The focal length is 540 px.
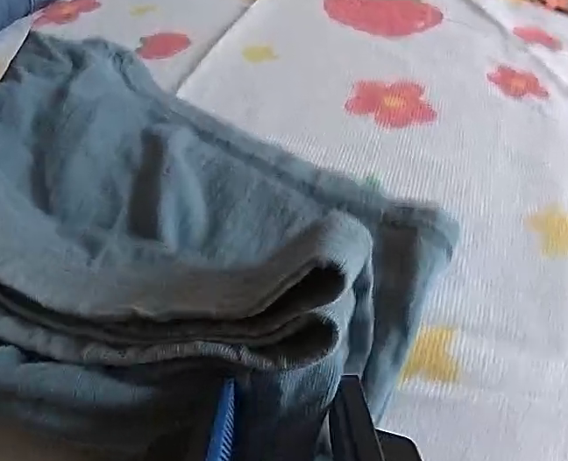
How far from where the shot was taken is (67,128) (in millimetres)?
233

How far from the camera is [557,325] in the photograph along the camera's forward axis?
0.625ft

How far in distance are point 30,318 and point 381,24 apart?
315mm

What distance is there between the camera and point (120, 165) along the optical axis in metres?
0.221

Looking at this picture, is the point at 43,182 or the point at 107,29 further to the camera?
the point at 107,29

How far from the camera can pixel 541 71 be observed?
32.8cm

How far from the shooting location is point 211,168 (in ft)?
0.728

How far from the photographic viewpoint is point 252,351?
0.118 m

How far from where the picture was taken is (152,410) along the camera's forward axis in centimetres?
12.8

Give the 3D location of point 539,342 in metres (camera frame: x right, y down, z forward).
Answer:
(0.095, 0.041, 0.186)

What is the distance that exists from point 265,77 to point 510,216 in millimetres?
161

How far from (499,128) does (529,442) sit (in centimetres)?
17.7

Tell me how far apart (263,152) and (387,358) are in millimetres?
108

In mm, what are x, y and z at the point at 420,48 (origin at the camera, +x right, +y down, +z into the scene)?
(89, -120, 341)

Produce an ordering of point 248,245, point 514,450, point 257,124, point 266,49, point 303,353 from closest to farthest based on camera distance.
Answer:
1. point 303,353
2. point 514,450
3. point 248,245
4. point 257,124
5. point 266,49

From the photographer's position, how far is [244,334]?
12.0 cm

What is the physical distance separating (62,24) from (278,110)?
0.642 ft

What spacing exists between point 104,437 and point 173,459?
0.188ft

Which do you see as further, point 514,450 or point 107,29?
point 107,29

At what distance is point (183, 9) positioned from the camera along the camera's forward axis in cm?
38.3

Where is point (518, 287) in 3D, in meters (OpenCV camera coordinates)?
(0.093, 0.022, 0.204)

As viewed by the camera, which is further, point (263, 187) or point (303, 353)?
point (263, 187)

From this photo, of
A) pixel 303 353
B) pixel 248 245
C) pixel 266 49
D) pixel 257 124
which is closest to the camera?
pixel 303 353
